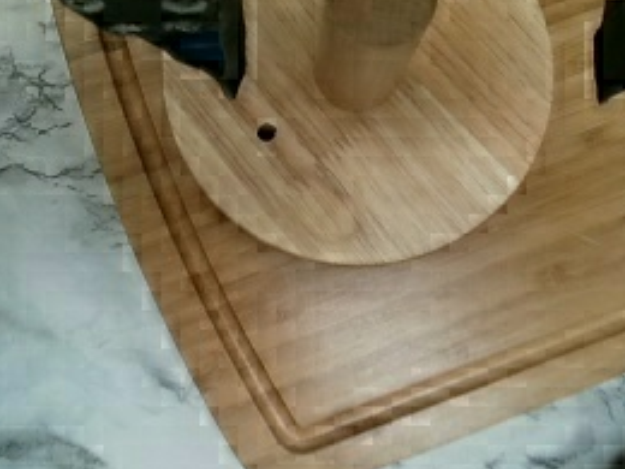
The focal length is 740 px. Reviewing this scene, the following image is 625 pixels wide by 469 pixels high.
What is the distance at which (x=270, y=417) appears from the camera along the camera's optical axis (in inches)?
11.14

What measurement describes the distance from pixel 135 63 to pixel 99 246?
7.5 centimetres

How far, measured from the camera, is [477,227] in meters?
0.269

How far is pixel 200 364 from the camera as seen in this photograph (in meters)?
0.283

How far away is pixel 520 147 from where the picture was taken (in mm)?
271

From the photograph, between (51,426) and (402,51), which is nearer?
(402,51)

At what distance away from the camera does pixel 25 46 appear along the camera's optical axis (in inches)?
12.09

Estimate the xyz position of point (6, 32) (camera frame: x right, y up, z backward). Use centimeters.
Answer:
(-12.9, 8.5, -30.7)

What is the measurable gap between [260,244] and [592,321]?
0.132 metres

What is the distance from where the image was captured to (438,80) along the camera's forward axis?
272 millimetres

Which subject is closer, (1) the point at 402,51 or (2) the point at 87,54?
(1) the point at 402,51

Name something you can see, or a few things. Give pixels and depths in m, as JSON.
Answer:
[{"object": "lid", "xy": [359, 135], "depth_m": 0.269}]

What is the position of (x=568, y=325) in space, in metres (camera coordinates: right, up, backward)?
(0.099, -0.035, -0.292)

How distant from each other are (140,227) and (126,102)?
51 mm

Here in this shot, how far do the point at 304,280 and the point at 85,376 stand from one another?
3.83 inches

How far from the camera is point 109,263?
0.987 feet

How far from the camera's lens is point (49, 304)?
0.298 meters
